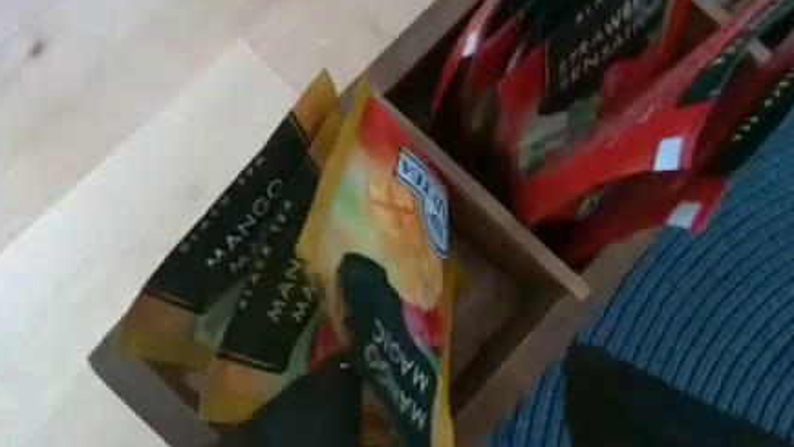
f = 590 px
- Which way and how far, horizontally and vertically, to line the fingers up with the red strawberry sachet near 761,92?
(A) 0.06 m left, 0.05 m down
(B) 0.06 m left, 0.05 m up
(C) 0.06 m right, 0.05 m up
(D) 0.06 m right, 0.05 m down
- C
